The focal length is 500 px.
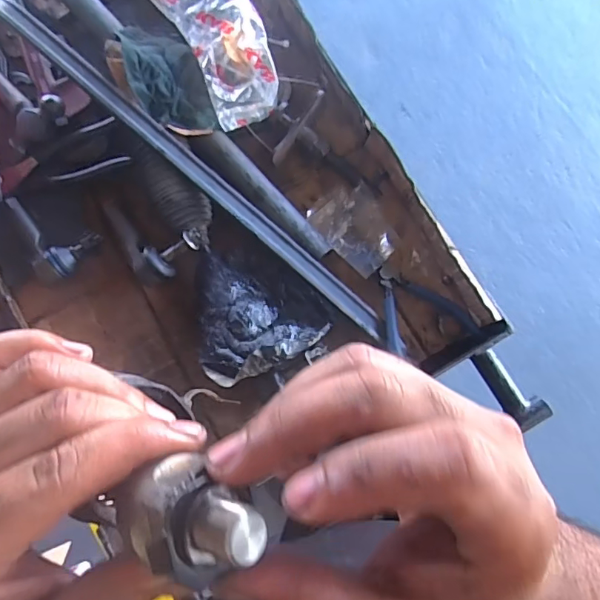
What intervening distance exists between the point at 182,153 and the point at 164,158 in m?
0.020

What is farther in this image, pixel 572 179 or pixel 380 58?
pixel 380 58

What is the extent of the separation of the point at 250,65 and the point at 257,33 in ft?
0.126

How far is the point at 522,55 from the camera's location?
1536 mm

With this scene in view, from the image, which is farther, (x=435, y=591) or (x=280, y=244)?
(x=280, y=244)

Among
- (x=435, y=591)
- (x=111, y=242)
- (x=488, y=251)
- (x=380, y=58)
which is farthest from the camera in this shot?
(x=380, y=58)

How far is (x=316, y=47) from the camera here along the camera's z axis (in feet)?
1.950

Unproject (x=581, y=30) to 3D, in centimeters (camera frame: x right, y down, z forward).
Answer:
(87.8, -83.8, 155.7)

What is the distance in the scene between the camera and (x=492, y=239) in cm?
140.3

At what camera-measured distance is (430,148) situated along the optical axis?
144.4 cm

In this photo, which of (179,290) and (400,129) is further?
(400,129)

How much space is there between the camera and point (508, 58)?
60.49 inches

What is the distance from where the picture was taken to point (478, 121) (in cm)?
146.4

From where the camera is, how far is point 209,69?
55.8cm

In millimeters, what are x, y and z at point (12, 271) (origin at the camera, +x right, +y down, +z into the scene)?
(-328, -33, 571)

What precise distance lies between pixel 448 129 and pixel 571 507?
109.2cm

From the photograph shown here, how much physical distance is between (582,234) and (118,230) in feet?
4.344

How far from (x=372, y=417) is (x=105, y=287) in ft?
1.639

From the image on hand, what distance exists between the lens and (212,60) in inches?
22.11

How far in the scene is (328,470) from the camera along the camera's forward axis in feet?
0.418

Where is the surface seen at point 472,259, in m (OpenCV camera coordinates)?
(0.479, -0.112, 1.384)

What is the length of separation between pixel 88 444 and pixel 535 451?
1.460 meters

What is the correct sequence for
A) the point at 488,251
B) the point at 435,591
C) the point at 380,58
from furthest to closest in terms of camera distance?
1. the point at 380,58
2. the point at 488,251
3. the point at 435,591
